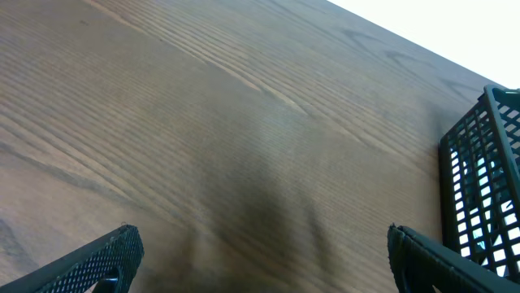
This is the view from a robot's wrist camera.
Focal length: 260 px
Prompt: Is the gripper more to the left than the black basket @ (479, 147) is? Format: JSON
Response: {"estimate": true}

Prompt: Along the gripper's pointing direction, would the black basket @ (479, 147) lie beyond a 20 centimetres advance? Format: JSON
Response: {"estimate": false}

